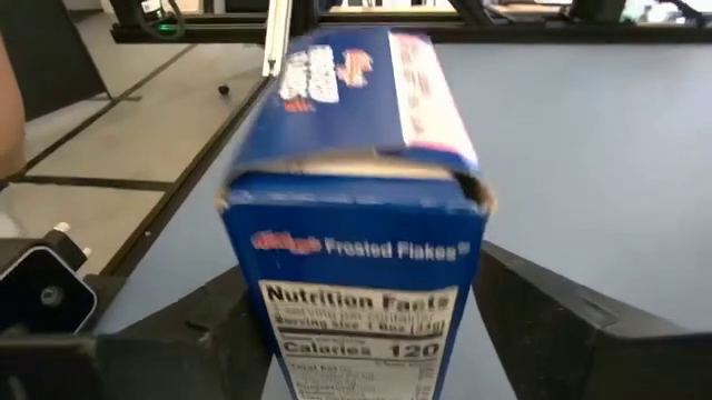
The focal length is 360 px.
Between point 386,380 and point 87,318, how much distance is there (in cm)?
15.4

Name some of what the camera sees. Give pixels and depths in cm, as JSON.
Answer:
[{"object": "box", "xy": [356, 222], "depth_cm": 5.6}]

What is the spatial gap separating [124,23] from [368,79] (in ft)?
1.840

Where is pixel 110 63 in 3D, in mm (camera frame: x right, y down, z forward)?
(-1802, -993, 2661)

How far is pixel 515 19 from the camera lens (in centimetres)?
43.3

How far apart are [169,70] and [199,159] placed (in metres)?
2.669

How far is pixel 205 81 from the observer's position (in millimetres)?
2328

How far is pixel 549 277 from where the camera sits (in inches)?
3.07

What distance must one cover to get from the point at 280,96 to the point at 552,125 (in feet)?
0.945

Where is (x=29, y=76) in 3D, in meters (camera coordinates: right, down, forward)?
(-1.715, -0.642, 1.896)

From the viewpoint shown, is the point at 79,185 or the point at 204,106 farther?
the point at 204,106

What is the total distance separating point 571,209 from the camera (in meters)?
0.219

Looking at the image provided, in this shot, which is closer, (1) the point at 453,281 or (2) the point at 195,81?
(1) the point at 453,281

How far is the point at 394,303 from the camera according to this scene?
0.067m

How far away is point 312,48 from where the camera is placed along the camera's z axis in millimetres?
91

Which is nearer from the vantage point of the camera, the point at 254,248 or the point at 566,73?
the point at 254,248

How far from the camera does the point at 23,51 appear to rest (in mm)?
1850

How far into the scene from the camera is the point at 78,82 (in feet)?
6.860
